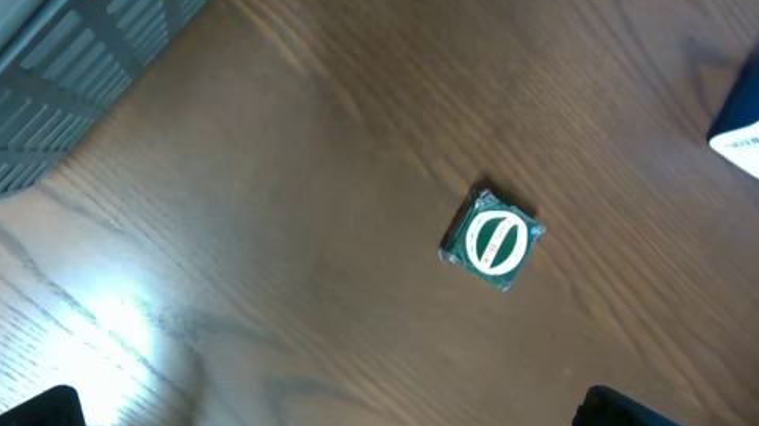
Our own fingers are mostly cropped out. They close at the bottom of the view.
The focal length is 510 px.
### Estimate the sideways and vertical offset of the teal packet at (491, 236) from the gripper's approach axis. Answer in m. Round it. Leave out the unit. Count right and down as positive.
0.13, 0.11

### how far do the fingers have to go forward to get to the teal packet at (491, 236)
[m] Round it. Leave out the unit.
0.30

